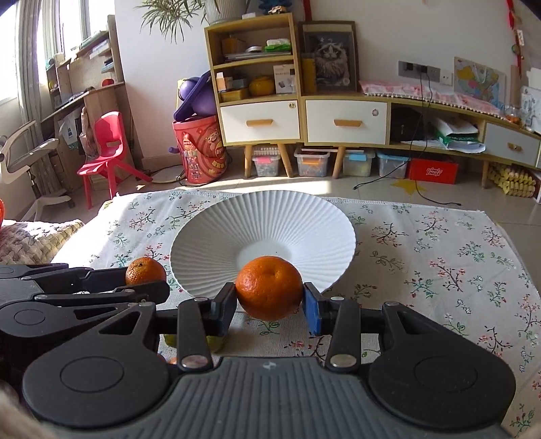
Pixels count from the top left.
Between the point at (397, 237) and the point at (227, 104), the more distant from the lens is the point at (227, 104).
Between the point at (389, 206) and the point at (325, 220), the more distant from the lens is the point at (389, 206).
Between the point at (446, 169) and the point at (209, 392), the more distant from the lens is the point at (446, 169).
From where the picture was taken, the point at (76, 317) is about 9 cm away.
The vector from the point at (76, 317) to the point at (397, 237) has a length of 36 cm.
